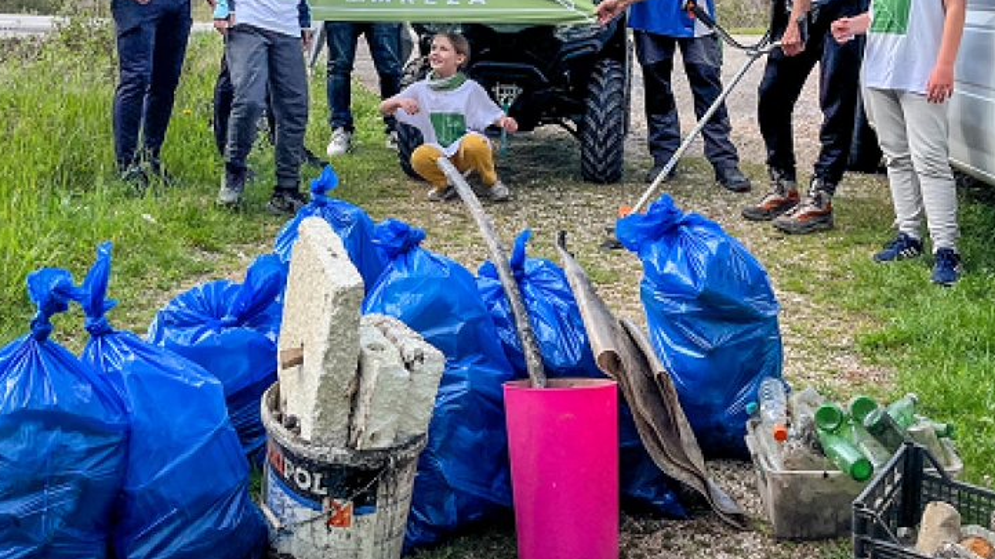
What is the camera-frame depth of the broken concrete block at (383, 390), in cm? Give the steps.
Edges: (387, 317), (376, 449)
Real span parallel to the image plane ≈ 27.1 cm
Span in the image = √((387 − 376)² + (449 − 317)²) = 132 px
Focal length ≈ 1140 px
Distance = focal length × real span / span in the image = 1140 × 27.1 / 132 = 234.0 cm
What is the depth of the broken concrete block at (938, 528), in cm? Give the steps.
Edges: (934, 501), (934, 555)
Real span parallel to the image plane ≈ 10.6 cm
Span in the image = 555 − 501 = 54 px
Distance = focal length × real span / span in the image = 1140 × 10.6 / 54 = 223.8 cm
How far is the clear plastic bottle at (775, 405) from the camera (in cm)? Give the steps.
Edges: (773, 377), (774, 440)
Real span parallel to the image plane ≈ 16.1 cm
Span in the image = √((774 − 773)² + (440 − 377)²) = 63 px
Distance = focal length × real span / span in the image = 1140 × 16.1 / 63 = 291.3 cm
